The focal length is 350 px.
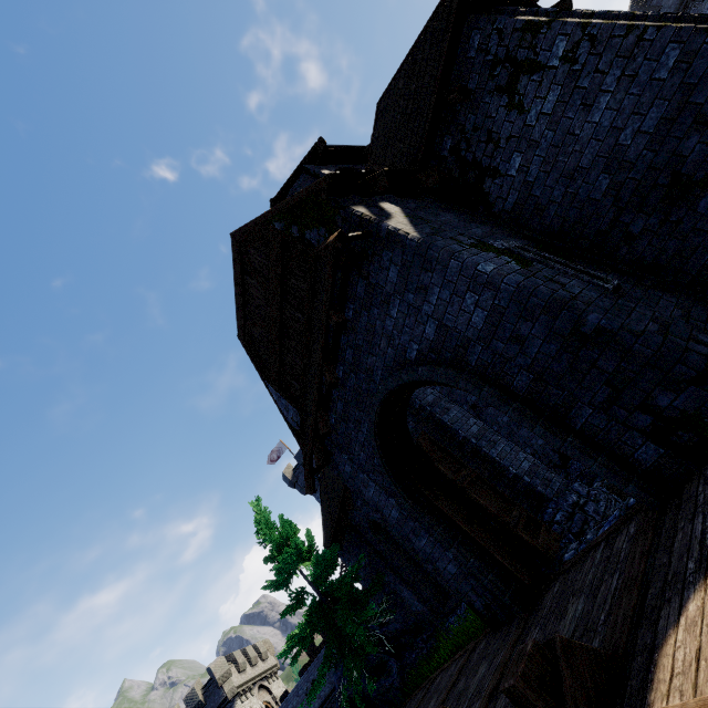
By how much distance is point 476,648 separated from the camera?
741 centimetres

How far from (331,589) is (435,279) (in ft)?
46.7

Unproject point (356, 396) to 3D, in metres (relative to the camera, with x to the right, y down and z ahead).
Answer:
(0.06, 0.88, 7.32)

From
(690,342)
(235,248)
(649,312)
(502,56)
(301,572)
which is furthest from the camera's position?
(301,572)

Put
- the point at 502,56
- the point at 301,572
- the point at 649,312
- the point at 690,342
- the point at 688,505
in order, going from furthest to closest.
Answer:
the point at 301,572, the point at 502,56, the point at 649,312, the point at 690,342, the point at 688,505

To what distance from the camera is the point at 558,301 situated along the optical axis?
157 inches

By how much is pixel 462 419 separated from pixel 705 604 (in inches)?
302

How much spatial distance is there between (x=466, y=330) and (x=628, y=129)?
3.95 metres

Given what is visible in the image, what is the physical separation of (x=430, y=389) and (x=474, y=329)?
242 inches

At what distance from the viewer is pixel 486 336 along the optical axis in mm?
4730

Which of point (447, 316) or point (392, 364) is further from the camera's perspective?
point (392, 364)

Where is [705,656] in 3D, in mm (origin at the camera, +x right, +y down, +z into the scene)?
(2019, 1739, 2035)

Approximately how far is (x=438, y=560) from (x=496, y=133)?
838 cm

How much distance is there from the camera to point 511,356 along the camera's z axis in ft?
15.0

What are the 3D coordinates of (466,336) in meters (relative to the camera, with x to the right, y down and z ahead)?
(1.58, -0.24, 5.00)

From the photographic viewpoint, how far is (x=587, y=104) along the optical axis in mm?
5484

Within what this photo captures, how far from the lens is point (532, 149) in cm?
620

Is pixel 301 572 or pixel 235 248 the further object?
pixel 301 572

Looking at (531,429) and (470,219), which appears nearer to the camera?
(531,429)

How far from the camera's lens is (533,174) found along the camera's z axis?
20.7 feet

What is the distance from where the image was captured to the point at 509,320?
4426 mm

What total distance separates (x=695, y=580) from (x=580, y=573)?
2.65 meters

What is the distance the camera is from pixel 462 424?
9.80 meters
